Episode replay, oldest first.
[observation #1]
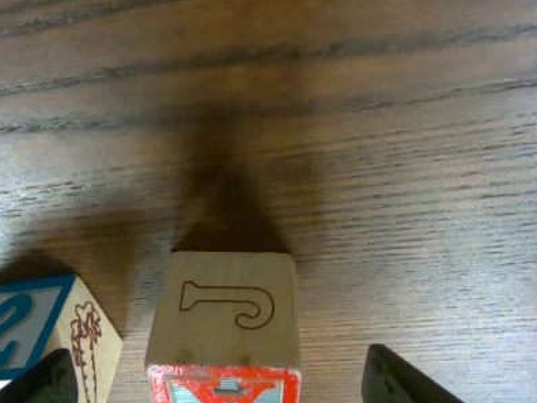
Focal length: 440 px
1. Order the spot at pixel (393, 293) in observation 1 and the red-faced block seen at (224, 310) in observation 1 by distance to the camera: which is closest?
The red-faced block seen at (224, 310) in observation 1.
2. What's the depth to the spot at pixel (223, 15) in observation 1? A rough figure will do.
0.07 metres.
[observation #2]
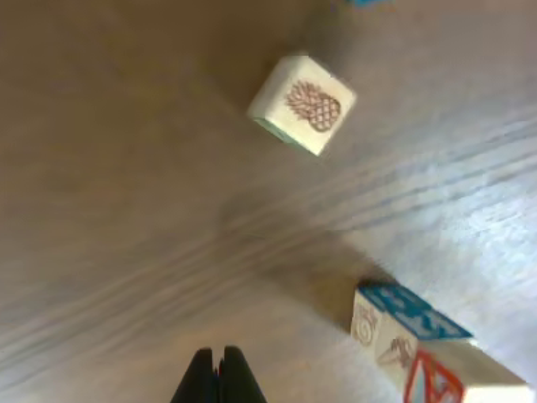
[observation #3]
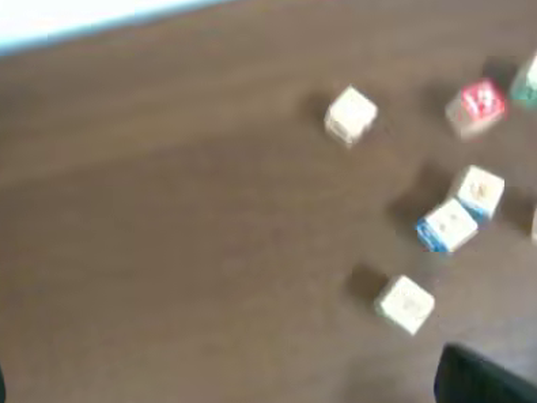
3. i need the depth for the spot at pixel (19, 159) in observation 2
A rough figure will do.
0.19 metres.
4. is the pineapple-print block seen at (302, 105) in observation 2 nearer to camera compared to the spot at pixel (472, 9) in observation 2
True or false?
True.
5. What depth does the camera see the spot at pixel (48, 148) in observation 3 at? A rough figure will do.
0.41 metres.
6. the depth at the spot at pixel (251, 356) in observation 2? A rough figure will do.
0.24 metres.
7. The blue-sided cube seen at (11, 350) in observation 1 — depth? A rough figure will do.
0.09 metres.
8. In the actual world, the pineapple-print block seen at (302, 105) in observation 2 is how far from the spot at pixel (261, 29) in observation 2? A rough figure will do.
0.05 metres.
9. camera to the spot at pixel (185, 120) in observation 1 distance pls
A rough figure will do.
0.08 metres.
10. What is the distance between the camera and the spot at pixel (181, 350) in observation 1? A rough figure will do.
0.08 metres.
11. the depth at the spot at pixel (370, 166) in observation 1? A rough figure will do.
0.09 metres.
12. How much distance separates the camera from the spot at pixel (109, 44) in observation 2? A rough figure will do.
0.19 metres.
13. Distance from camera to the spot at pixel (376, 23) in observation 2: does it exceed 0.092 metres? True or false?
True.
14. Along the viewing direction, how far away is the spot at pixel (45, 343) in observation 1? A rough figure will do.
0.09 metres.
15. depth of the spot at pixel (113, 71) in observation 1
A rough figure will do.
0.08 metres.
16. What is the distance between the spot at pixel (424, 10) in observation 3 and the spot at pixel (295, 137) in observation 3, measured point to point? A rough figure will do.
0.19 metres.
